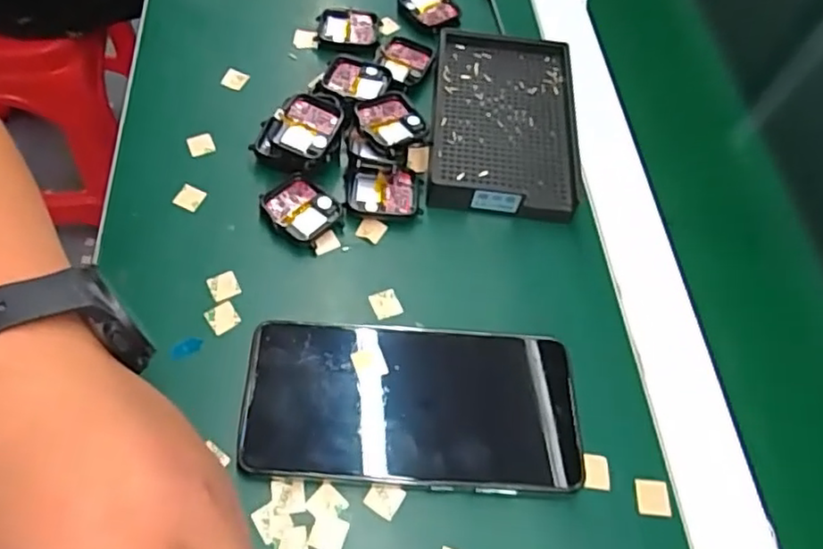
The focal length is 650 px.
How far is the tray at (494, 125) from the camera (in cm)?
42.7
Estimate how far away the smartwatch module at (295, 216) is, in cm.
39.1
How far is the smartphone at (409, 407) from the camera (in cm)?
32.7
